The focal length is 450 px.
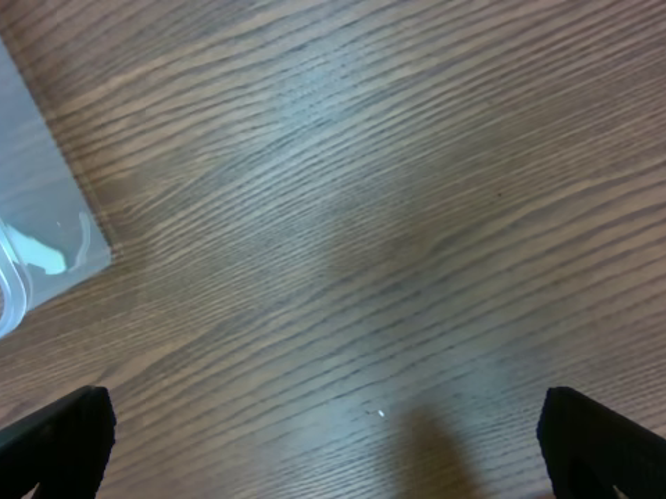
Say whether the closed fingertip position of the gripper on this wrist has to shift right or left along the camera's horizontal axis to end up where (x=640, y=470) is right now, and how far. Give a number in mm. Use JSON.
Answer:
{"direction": "right", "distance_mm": 48}

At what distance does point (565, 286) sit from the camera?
0.27 metres

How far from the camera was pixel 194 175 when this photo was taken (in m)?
0.27

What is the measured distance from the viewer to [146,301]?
11.36 inches

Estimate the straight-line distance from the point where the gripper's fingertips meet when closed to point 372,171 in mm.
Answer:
189

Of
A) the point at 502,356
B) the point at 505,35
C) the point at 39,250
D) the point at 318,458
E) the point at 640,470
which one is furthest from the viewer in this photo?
the point at 318,458

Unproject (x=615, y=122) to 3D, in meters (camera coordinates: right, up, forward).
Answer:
(0.156, 0.070, 0.251)

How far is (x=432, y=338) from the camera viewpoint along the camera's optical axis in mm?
280

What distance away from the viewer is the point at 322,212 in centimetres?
27.1

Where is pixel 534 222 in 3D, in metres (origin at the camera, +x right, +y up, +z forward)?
(0.117, 0.016, 0.263)

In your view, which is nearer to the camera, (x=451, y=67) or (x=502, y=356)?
(x=451, y=67)

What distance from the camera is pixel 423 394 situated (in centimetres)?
28.6

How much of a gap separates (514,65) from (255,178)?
158mm

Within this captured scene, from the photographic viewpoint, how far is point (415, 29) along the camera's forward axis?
24.9 centimetres

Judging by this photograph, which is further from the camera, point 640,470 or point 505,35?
point 505,35

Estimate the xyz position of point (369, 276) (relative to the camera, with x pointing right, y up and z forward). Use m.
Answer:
(0.022, -0.016, 0.275)

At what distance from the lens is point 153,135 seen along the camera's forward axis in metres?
0.27

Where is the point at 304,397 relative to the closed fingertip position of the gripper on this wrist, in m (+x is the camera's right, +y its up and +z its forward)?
(-0.016, -0.062, 0.198)

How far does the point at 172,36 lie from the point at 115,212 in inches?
4.42

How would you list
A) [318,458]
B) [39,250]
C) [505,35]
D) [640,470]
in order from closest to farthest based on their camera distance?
[640,470] < [39,250] < [505,35] < [318,458]

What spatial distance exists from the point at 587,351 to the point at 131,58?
1.064 ft

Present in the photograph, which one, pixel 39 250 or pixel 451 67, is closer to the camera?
pixel 39 250

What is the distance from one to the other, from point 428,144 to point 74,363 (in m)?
0.27

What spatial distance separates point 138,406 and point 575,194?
0.31m

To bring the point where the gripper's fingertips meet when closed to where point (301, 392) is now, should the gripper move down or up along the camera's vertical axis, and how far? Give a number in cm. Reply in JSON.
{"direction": "down", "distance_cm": 5.9}

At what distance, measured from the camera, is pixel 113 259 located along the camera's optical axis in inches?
11.23

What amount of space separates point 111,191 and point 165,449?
17.9 centimetres
